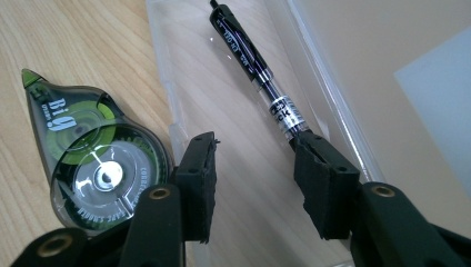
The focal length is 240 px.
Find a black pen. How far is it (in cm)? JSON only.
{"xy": [281, 108], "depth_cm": 10.4}
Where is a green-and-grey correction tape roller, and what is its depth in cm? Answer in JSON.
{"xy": [107, 159], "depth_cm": 10.4}
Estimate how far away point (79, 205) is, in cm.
9.8
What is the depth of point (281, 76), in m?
0.133
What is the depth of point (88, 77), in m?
0.134
